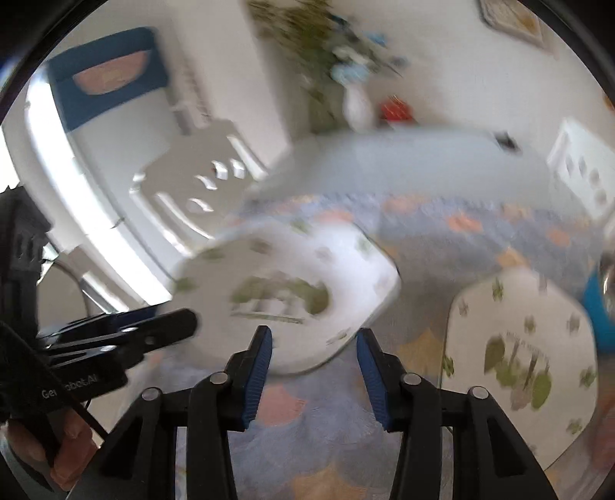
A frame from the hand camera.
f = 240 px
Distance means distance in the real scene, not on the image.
d(point (513, 285), point (430, 115)) - 70 centimeters
farther object (point (513, 285) | point (405, 272)) - Point (405, 272)
more remote of point (130, 392) and point (430, 115) - Point (430, 115)
point (504, 264) ↔ point (130, 392) distance - 49 centimeters
depth of point (504, 264) - 21 centimeters
